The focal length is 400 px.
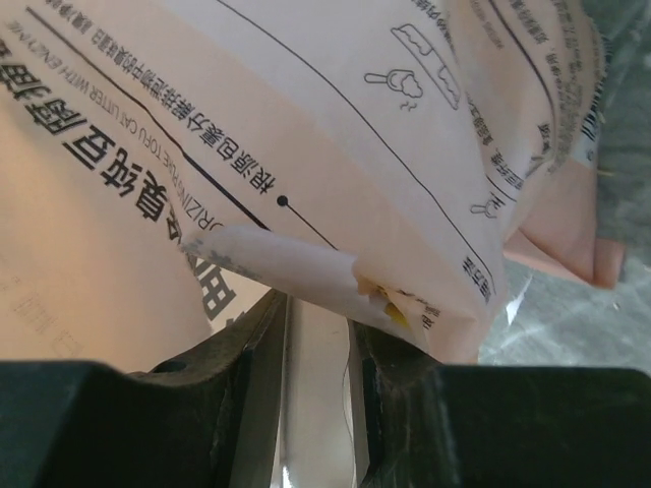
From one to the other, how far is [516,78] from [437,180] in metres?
0.041

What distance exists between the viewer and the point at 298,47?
0.095 m

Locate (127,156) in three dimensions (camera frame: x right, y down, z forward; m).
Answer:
(-0.053, -0.022, 0.102)

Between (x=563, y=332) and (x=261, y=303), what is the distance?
17.4 centimetres

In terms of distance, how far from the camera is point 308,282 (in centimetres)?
9.2

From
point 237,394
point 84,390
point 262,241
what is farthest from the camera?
point 262,241

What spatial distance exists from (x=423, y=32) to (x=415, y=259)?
5.8cm

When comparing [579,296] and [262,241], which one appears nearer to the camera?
[262,241]

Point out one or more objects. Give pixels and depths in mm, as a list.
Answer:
- bag (304, 121): 93 mm

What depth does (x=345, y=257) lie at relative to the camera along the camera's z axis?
0.303 ft

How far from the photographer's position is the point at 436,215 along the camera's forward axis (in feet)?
0.327

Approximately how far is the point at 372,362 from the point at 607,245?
0.151m

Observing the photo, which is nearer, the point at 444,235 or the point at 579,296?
the point at 444,235

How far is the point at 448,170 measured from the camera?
102 millimetres

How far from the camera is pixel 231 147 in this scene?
0.298 feet

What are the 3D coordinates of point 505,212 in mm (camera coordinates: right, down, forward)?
(50, -8, 115)

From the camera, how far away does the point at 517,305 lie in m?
0.230

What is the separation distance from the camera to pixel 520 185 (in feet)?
0.374
